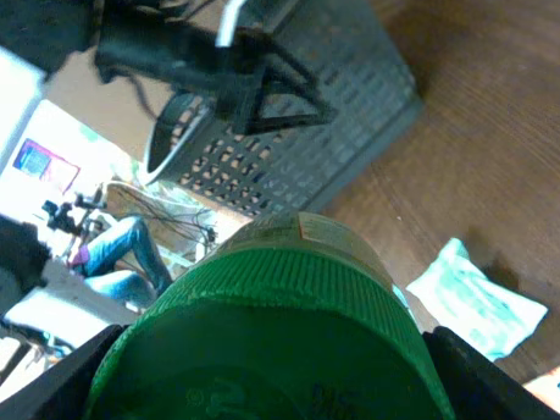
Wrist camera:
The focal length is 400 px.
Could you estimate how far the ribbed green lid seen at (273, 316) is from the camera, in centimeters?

It's about 6.7 cm away.

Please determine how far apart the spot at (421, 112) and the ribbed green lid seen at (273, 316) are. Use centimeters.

64.5 cm

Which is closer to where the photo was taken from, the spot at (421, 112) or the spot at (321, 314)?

Going with the spot at (321, 314).

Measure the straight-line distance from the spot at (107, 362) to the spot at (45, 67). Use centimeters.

I get 32.8 cm.

